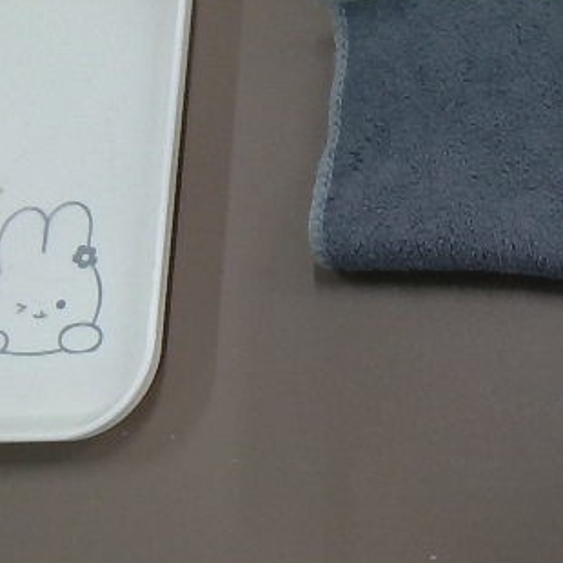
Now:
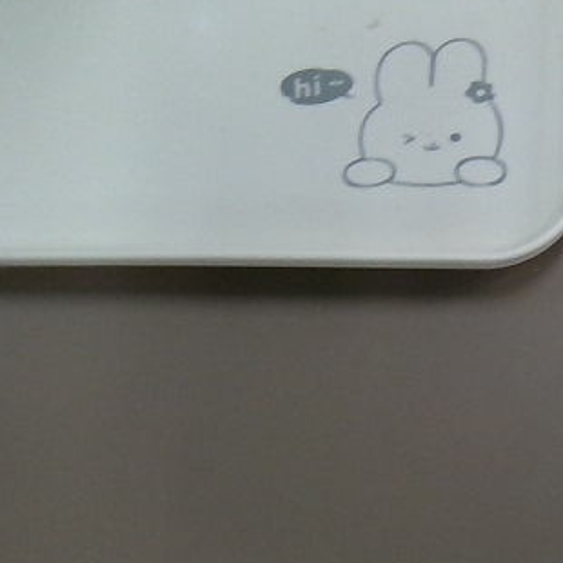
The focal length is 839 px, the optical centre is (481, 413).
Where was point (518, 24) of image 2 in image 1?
[122, 184]
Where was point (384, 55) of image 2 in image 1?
[5, 222]
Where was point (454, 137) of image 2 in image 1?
[60, 303]
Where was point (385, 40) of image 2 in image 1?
[7, 208]
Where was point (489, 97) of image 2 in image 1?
[92, 261]
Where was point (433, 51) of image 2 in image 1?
[47, 216]
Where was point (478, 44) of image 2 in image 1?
[86, 207]
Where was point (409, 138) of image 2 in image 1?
[22, 307]
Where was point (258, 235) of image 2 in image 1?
out of view
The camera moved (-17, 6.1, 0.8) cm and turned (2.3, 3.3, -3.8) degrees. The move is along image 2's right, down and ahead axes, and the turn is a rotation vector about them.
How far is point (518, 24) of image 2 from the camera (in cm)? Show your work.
Match in image 1: (122, 184)
Lens distortion: small
Corrected for the turn = (122, 184) rotated by (-2.3, -3.3, 3.8) degrees = (83, 189)
Disparity in x = 83 - 518 = -435 px
Pixels from centre = 83 - 481 = -398 px
Depth = (focal length * move right - pixels from centre * move ahead) / disparity = (839 * (-17) - (-398) * 0.8) / (-435) = (-14263 - (-318.4)) / (-435) = -13944.6 / (-435) = 32.1 cm
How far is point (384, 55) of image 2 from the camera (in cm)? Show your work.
Match in image 1: (5, 222)
Lens distortion: small
Corrected for the turn = (5, 222) rotated by (-2.3, -3.3, 3.8) degrees = (-43, 218)
Disparity in x = -43 - 384 = -427 px
Pixels from centre = -43 - 481 = -524 px
Depth = (focal length * move right - pixels from centre * move ahead) / disparity = (839 * (-17) - (-524) * 0.8) / (-427) = (-14263 - (-419.2)) / (-427) = -13843.8 / (-427) = 32.4 cm
